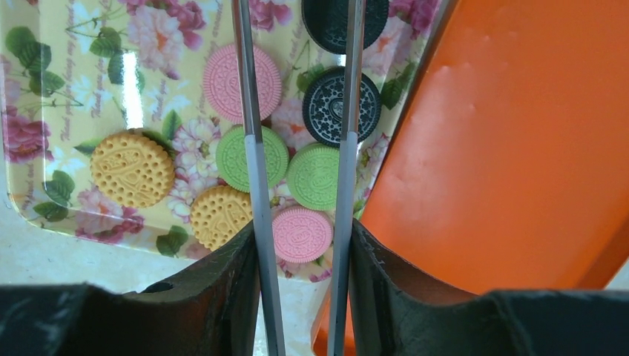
how far the orange box near (503, 182) from gripper fingers
No need to be exact. Answer in a sentence.
Distance from the claw tips to the orange box near (503, 182) is estimated at 157 mm.

What distance along the pointing axis separates the jaws from the floral tray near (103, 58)? No need to be exact. Answer in a sentence.
The approach-axis offset between the TCP and the floral tray is 87 mm.

From the jaws, how far left or right is the floral tray? No need to be exact. Answer in a sentence.
To be in line with the floral tray, the fingertips should slide 115 mm left.

